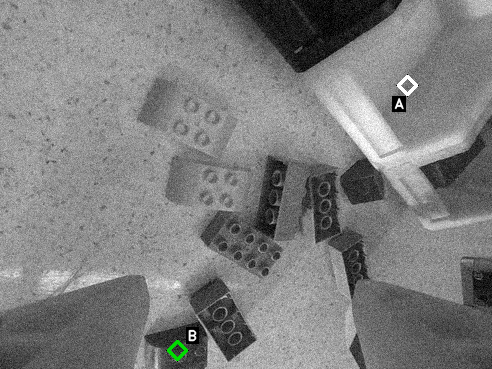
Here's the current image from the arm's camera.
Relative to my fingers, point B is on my left.
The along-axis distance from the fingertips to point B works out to 79 mm.
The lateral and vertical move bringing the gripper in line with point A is 157 mm to the right and 25 mm up.
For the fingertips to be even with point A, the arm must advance 246 mm.
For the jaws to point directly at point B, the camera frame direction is down.
